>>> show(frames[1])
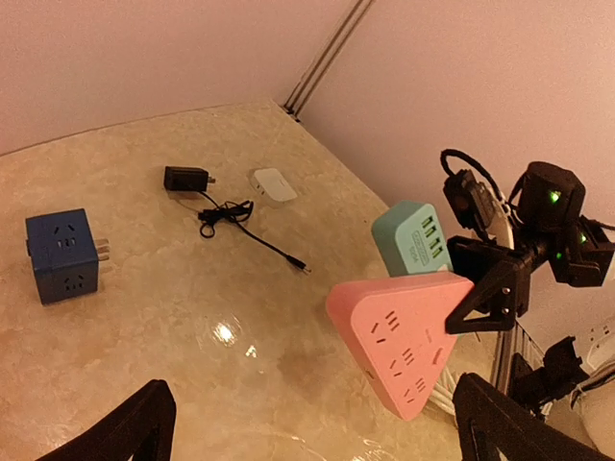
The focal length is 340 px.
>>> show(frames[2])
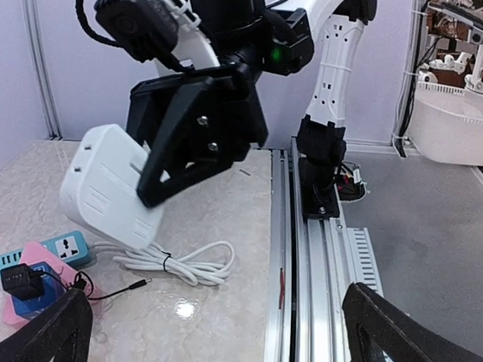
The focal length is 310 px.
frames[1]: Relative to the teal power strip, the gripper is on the left.
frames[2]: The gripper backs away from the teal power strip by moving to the right.
